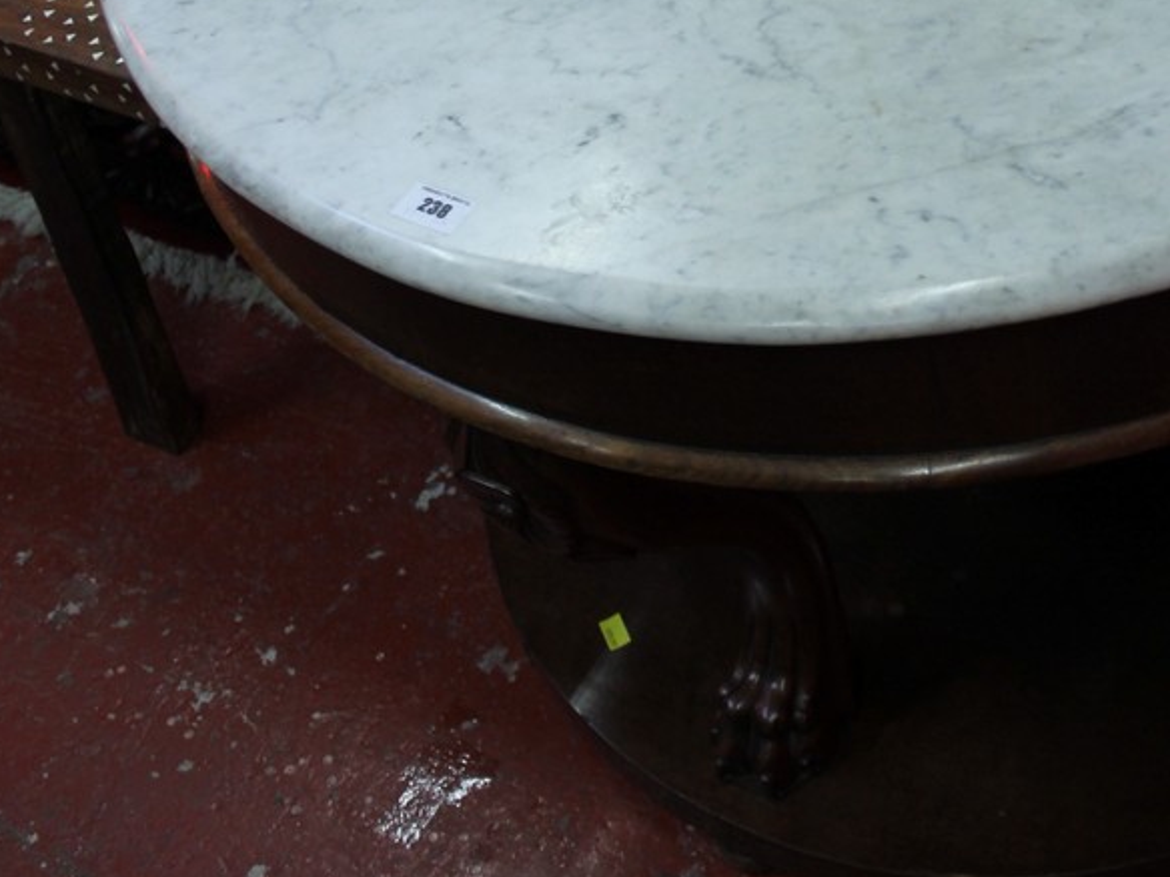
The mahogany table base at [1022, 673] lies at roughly 217 cm from the camera.
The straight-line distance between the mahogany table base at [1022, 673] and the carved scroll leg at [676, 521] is 38 cm.
